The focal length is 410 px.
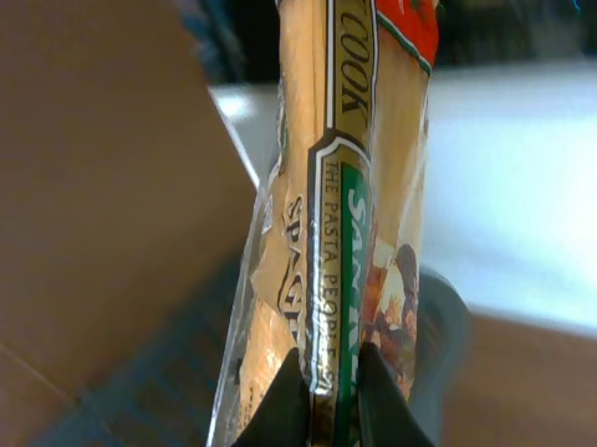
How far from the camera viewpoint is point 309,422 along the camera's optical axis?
7.8 cm

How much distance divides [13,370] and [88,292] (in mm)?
102

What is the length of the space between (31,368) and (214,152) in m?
0.352

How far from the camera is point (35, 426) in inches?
18.23

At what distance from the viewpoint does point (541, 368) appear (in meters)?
0.567

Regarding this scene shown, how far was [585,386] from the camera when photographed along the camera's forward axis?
1.728ft

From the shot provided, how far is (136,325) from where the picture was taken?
21.66 inches

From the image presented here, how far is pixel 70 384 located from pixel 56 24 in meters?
0.401

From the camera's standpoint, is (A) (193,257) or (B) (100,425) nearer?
(B) (100,425)

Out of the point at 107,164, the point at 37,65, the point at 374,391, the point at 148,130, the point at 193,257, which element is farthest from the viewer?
the point at 193,257

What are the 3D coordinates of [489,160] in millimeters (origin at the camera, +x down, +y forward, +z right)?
(-77, 474, 235)

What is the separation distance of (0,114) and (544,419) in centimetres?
73.7

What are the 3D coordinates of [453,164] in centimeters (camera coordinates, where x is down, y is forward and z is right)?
(-7.7, 50.6, 20.1)

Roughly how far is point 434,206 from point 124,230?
16.34 inches

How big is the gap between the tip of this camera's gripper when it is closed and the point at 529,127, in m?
0.438

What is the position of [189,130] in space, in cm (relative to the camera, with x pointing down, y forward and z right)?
(-13.2, 59.4, -15.3)

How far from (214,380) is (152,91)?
384 millimetres

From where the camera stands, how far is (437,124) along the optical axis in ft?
1.591

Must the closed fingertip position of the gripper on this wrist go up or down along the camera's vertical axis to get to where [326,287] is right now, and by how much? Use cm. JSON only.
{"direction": "up", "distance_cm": 2.2}

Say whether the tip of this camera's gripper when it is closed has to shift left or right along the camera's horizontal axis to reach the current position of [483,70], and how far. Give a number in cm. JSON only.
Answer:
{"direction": "right", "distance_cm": 19.1}

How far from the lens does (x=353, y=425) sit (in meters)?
0.075

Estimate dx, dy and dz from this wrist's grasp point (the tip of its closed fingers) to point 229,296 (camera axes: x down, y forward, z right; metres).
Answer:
(0.061, 0.446, -0.098)

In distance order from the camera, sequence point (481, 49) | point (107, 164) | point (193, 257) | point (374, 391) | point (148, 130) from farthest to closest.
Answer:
point (193, 257) → point (148, 130) → point (107, 164) → point (481, 49) → point (374, 391)

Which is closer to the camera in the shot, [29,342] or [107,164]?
[29,342]

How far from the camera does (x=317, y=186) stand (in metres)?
0.074

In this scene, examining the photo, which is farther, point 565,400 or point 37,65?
point 565,400

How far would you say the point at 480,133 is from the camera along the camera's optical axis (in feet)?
1.510
